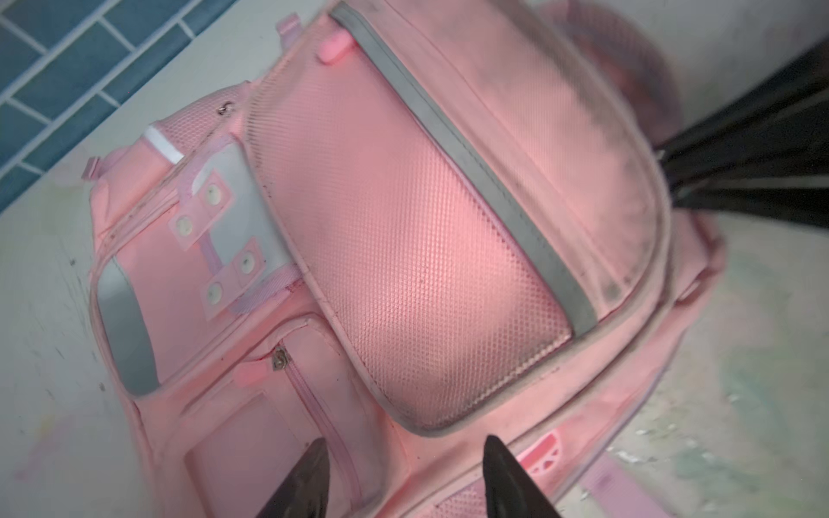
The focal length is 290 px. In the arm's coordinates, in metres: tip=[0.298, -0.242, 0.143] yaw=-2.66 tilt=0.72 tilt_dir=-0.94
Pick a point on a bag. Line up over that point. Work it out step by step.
Bag: pixel (401, 265)
Spot straight below the gripper: (413, 423)
Error right in the picture: about -0.003 m
Error up in the picture: about 0.067 m
Picture right, in the arm's axes = (cos(yaw), sin(yaw)) = (cos(-2.66), sin(-2.66)) = (-0.886, -0.463)
Picture up, in the arm's axes = (-sin(yaw), cos(yaw)) = (0.463, -0.886)
Move = error right * picture right + error up * picture up = -0.003 * (-0.886, -0.463) + 0.067 * (0.463, -0.886) = (0.034, -0.058) m
Goal = tip + move = (0.298, -0.242) + (0.034, -0.058) = (0.332, -0.300) m
Distance to move = sqrt(0.034^2 + (-0.058)^2) = 0.067 m
Lined up already (within 0.02 m)? 0.067 >= 0.02, so no
